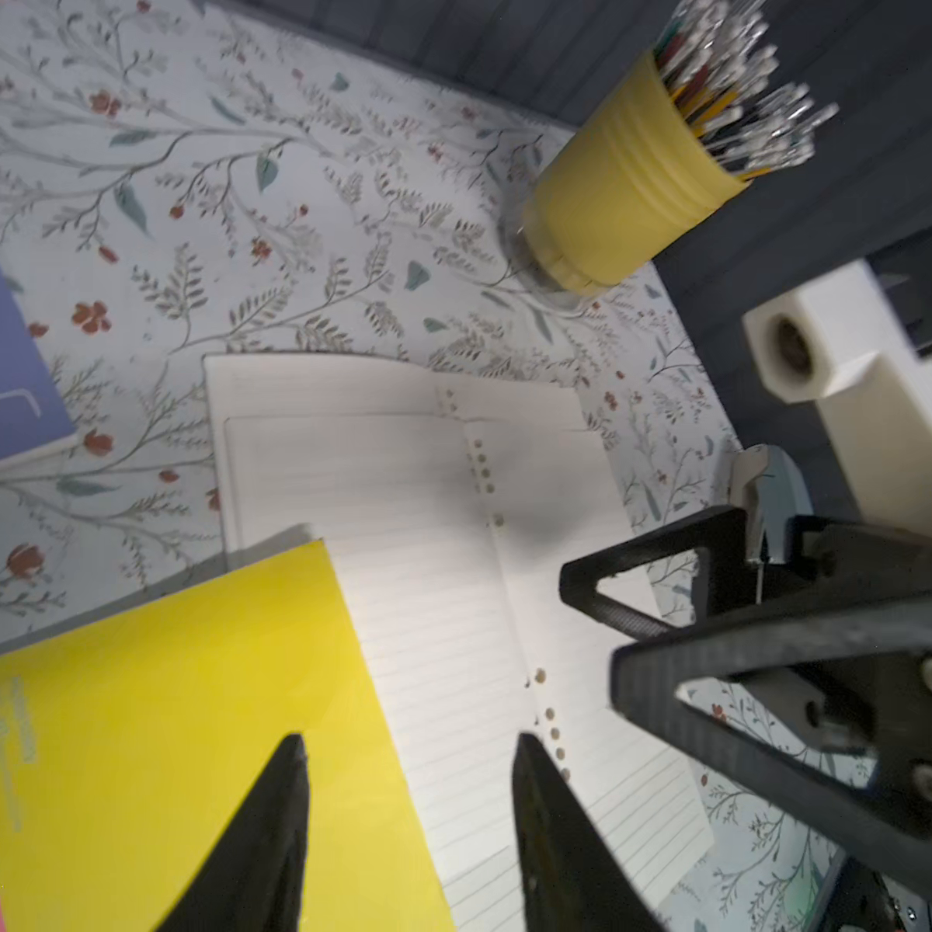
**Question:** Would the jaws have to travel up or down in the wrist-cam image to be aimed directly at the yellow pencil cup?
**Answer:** Up

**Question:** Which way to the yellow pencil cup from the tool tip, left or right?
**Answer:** Right

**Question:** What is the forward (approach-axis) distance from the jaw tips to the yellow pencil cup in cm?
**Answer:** About 34.9 cm

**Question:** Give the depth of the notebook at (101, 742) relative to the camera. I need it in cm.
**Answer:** About 19.3 cm

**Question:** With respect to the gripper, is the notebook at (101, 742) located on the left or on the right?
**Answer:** Left

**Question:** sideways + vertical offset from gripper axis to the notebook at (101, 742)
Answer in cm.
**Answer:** Left 11.4 cm; down 8.5 cm

